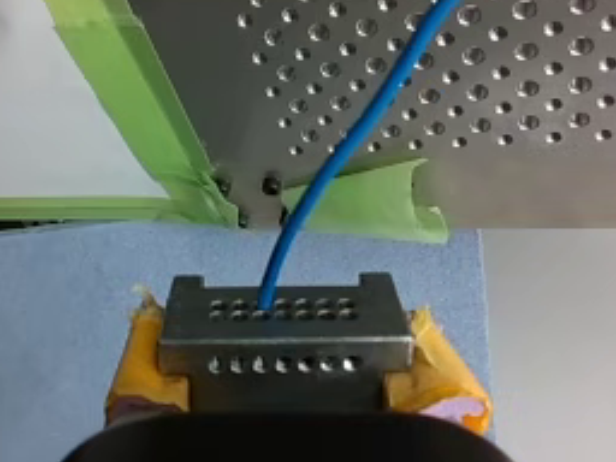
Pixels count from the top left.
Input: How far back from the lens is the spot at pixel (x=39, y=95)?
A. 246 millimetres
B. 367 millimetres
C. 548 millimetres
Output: B. 367 millimetres
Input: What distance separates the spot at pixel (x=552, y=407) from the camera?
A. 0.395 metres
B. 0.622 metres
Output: B. 0.622 metres
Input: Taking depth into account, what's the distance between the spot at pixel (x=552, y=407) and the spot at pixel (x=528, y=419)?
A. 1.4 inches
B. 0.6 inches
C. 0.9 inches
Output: A. 1.4 inches
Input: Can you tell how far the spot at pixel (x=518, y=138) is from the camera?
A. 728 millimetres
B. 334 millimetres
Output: B. 334 millimetres
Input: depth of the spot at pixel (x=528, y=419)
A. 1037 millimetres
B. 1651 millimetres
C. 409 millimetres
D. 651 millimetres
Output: D. 651 millimetres
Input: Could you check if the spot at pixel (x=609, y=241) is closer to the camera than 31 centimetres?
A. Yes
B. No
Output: B. No
